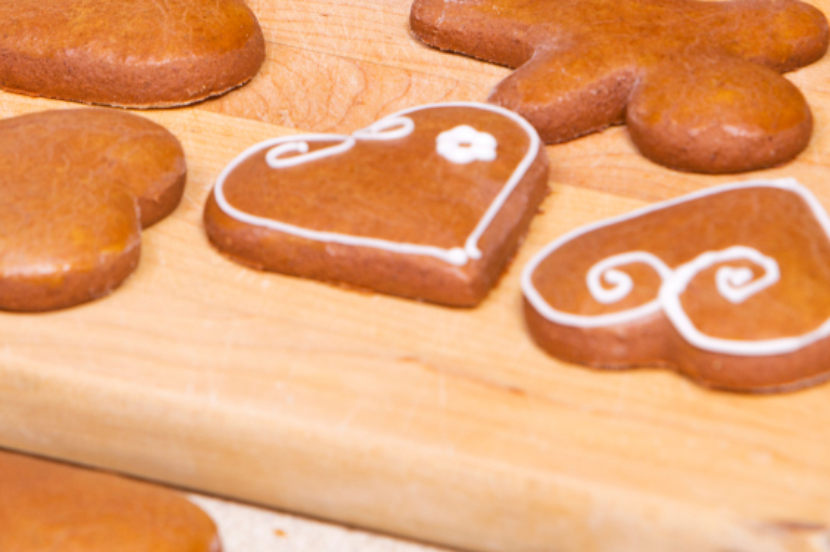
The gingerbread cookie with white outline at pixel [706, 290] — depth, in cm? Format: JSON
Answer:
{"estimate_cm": 52.5}
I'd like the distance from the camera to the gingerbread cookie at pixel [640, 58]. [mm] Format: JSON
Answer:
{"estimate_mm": 582}
